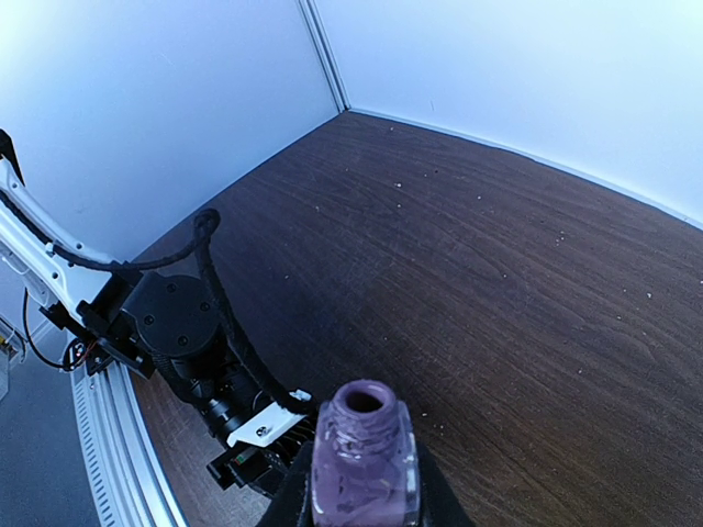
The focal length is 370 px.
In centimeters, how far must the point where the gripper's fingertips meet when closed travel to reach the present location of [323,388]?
31.0

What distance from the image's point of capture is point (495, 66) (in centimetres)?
53.1

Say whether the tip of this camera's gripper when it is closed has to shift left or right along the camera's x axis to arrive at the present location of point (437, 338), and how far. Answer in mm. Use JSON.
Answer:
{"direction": "right", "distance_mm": 86}

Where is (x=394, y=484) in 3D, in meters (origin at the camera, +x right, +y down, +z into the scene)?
(0.008, 0.044, 0.065)

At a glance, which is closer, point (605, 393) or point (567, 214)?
point (605, 393)

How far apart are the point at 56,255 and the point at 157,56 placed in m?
0.581

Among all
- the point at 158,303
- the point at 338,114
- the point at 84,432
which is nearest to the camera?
the point at 158,303

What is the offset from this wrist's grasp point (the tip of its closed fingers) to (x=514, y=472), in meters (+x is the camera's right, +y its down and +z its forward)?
(0.137, 0.131, 0.180)

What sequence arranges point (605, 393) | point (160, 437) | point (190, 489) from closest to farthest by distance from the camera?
point (605, 393)
point (190, 489)
point (160, 437)

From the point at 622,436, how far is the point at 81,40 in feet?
3.297

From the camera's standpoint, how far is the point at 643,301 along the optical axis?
0.336 m

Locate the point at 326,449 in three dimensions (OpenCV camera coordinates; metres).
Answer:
(-0.006, 0.039, 0.070)

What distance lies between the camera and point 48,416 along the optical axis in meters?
0.456

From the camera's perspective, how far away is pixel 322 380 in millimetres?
397

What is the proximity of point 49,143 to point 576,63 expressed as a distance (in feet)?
3.064

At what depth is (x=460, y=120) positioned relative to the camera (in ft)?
2.211

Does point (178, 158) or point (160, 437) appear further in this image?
point (178, 158)

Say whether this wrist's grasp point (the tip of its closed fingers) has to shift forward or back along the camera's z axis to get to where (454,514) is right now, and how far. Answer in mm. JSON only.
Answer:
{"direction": "back", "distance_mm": 34}

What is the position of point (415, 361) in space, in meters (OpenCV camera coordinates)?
(0.062, 0.106, 0.381)

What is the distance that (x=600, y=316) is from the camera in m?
0.344

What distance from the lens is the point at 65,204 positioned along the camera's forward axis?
0.611m

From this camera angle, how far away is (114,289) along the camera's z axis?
0.267 meters

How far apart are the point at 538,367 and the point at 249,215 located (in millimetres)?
547

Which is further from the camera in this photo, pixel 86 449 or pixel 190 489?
pixel 86 449

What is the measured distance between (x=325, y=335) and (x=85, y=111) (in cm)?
65.0

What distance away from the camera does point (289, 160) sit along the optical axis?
2.580 ft

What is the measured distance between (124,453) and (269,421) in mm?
343
